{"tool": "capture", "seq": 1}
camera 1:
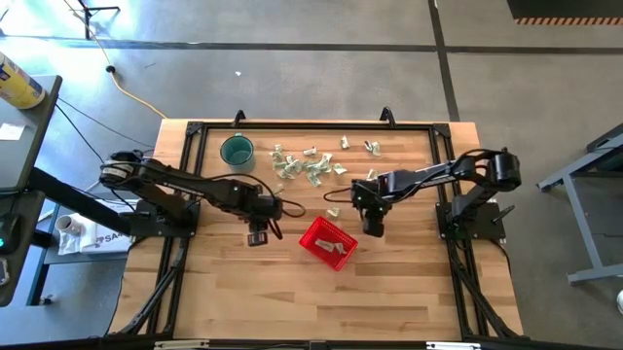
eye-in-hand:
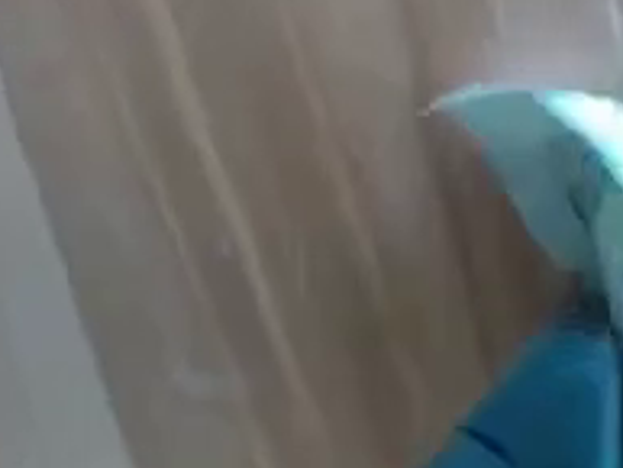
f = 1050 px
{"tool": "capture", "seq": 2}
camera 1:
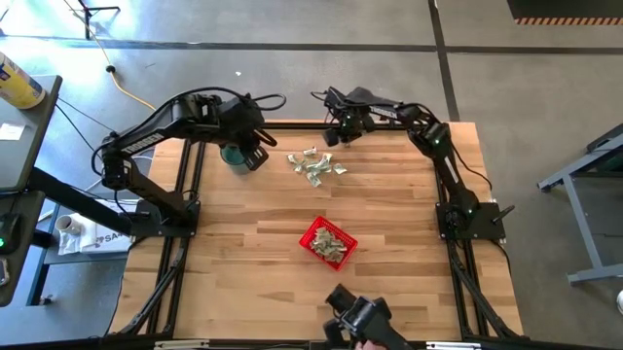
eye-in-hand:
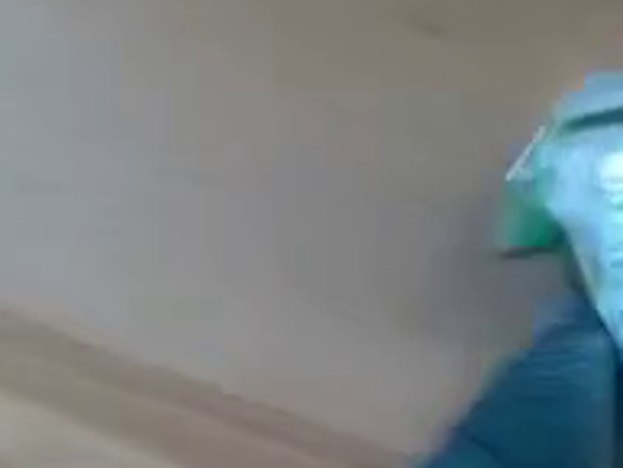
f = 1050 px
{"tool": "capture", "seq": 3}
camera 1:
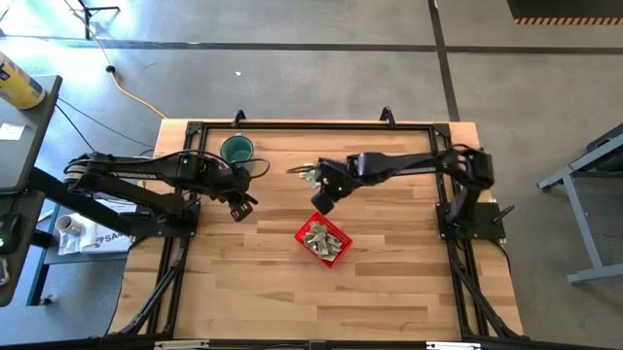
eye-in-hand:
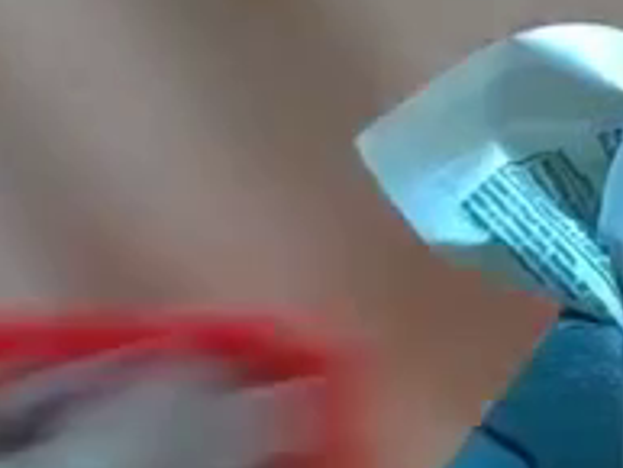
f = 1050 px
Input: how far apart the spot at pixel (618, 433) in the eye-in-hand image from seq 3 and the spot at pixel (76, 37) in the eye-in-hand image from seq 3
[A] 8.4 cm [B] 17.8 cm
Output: B
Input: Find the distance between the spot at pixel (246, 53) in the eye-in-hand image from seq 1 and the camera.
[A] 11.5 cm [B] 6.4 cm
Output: A
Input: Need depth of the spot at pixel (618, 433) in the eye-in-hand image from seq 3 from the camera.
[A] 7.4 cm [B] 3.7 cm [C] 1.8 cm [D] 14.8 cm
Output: A
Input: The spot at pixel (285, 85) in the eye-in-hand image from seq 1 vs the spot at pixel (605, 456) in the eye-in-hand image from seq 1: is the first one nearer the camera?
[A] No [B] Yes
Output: A
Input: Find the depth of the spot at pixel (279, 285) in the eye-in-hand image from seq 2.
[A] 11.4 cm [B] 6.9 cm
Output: A
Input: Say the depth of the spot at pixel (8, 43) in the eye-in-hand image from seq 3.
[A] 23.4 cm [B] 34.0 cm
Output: A
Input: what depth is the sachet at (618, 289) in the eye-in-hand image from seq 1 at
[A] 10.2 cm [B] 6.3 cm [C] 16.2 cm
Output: A
